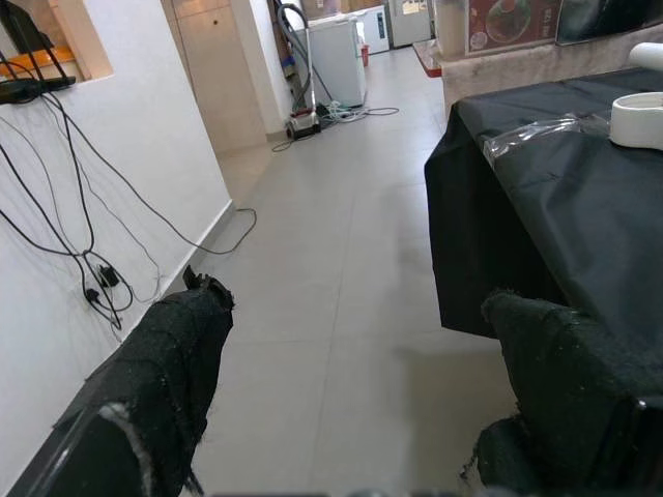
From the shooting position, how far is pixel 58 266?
99.4 cm

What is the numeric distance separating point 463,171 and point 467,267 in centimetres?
20.3

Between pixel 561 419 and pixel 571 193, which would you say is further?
pixel 571 193

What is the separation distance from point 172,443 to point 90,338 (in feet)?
3.898

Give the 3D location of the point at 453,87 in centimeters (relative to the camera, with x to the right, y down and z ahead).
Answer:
(24.9, -34.8, 90.3)

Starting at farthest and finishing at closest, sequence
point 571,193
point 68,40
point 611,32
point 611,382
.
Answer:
point 68,40 → point 611,32 → point 571,193 → point 611,382

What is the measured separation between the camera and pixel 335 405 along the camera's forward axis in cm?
97.0

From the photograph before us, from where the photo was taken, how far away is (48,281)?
966 millimetres

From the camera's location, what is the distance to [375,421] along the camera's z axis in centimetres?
91.1

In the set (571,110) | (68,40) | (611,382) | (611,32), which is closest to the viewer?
(611,382)

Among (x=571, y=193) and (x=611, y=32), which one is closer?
(x=571, y=193)

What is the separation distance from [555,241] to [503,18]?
75.9 cm

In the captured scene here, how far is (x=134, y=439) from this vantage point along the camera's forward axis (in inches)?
2.43

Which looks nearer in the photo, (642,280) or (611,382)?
(611,382)

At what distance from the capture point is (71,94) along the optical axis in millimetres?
1079

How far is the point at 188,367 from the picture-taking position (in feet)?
0.254

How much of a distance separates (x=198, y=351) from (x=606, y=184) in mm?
358

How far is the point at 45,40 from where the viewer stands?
3.320ft

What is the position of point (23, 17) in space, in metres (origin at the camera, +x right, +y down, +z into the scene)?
(-0.720, -0.539, 0.975)

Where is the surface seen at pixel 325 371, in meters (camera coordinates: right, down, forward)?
(-0.026, 0.301, 1.062)

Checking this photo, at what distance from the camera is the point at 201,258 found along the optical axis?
1.642 metres

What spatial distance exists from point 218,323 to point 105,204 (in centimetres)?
123.6

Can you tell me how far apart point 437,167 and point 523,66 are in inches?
14.27
